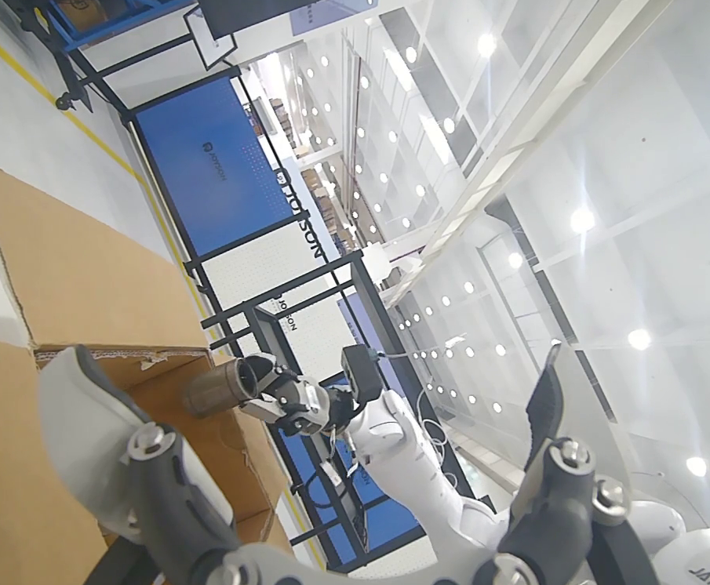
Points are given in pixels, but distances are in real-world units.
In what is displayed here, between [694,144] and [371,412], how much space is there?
15.741 feet

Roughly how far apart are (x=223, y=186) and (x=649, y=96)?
4334mm

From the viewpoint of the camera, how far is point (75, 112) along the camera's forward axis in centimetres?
250.7

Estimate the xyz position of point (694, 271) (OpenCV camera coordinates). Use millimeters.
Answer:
(3693, -249, 3840)

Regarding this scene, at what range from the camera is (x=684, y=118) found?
11.687 ft

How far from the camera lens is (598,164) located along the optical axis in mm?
4403

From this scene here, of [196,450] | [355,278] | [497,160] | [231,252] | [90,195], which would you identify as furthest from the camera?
[497,160]

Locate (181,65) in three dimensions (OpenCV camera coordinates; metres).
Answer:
(-1.457, -1.907, 3.316)

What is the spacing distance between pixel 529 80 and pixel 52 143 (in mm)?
4623

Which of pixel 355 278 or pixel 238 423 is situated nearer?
pixel 238 423

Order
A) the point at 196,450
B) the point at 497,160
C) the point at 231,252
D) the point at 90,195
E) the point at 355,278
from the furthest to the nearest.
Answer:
1. the point at 497,160
2. the point at 231,252
3. the point at 90,195
4. the point at 355,278
5. the point at 196,450

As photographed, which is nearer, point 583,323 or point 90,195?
point 90,195

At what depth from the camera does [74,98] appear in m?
2.365

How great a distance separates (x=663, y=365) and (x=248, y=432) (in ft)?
18.263

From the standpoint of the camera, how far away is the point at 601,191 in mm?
4459

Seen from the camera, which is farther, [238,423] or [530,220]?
[530,220]

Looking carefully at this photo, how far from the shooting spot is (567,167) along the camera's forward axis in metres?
4.750

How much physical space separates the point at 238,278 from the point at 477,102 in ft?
12.728

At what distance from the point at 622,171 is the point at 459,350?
12.115ft

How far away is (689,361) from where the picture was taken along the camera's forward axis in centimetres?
407.1

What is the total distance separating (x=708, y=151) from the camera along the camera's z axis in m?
3.468

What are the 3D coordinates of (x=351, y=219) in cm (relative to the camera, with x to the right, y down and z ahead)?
(-4.9, -119.2, 632.0)

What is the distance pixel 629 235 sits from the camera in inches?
169.81
